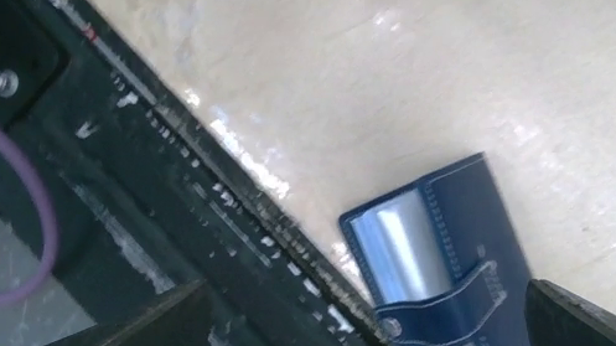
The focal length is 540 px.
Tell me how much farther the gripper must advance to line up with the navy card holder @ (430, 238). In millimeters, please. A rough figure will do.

55

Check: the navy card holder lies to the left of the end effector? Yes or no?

No

